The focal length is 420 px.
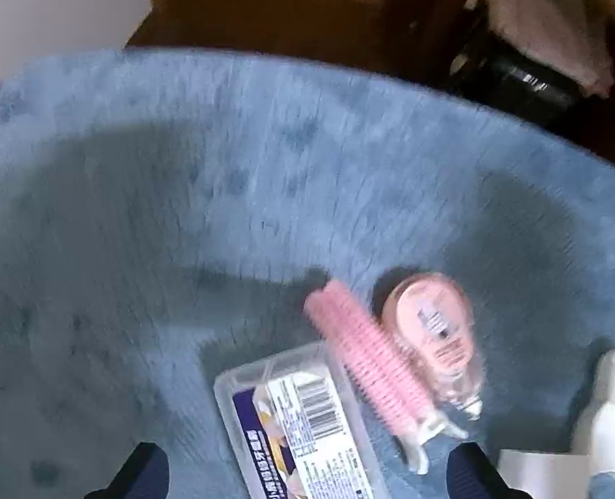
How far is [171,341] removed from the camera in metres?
0.20

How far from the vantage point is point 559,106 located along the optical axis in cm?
72.1

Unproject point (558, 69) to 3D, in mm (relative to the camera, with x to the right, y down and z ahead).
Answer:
(469, -373, 651)

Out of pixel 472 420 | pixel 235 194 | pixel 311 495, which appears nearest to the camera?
pixel 311 495

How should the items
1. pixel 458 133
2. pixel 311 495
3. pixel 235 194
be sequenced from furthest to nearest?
pixel 458 133 → pixel 235 194 → pixel 311 495

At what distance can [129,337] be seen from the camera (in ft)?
0.67

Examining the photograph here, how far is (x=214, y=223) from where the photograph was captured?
0.755 feet

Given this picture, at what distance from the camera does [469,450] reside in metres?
0.09

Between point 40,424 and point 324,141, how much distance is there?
23.4 centimetres

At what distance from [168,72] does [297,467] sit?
10.60 inches

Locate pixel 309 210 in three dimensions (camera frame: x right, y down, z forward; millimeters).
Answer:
(1, -22, 236)

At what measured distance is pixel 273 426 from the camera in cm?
16.3

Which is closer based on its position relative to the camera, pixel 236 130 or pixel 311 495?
pixel 311 495

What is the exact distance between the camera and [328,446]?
0.527ft

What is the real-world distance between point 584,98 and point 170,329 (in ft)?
2.92

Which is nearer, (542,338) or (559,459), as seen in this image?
(559,459)

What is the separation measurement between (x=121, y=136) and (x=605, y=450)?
354 millimetres

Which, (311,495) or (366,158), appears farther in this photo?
(366,158)

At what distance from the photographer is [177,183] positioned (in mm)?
239

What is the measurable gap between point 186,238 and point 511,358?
0.634 feet

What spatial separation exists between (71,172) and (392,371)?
9.00 inches

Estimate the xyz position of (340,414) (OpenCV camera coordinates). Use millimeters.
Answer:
(14, 69, 166)

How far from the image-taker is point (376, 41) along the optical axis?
3.768 ft
